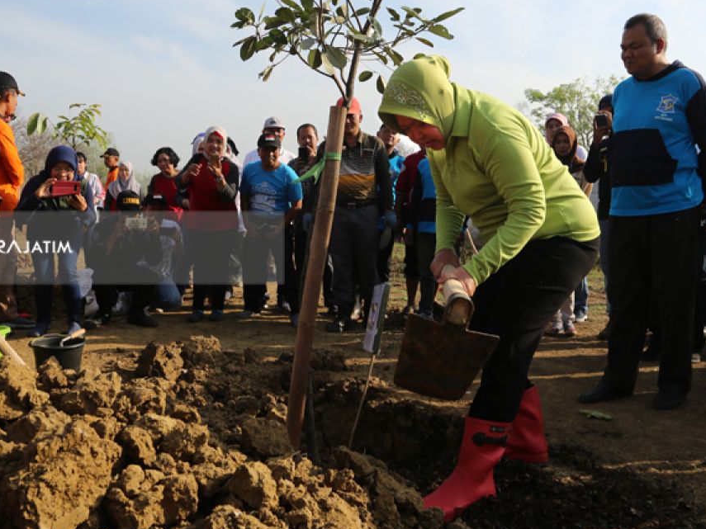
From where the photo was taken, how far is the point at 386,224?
6363 mm

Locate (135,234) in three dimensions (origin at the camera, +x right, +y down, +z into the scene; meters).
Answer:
(-2.19, -0.30, 6.55)

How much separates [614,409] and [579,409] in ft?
0.72

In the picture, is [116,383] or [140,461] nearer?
[140,461]

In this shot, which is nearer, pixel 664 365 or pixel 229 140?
pixel 664 365

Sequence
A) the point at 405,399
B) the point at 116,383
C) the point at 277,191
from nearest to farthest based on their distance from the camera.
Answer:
the point at 116,383 → the point at 405,399 → the point at 277,191

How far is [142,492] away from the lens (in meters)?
2.07

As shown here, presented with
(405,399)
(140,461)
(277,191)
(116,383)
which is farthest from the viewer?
(277,191)

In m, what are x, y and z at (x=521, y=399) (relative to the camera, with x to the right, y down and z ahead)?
(0.76, 0.61, 2.89)

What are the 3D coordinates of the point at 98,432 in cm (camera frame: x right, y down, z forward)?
(-88, 58, 227)

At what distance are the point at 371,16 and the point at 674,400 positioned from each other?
307 cm

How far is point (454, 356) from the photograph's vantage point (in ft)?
8.06

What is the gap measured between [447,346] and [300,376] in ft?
2.07

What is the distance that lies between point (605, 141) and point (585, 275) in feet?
9.27

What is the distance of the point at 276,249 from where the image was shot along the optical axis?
685 cm

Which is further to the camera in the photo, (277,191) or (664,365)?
(277,191)

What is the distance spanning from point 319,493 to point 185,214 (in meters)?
5.00

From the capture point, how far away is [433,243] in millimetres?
6096

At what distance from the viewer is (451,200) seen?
3.04 metres

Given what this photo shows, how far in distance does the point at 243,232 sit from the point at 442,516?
5.06 m

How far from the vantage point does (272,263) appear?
26.6 ft

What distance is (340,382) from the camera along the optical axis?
3932 mm

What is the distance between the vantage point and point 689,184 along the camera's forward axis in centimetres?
376
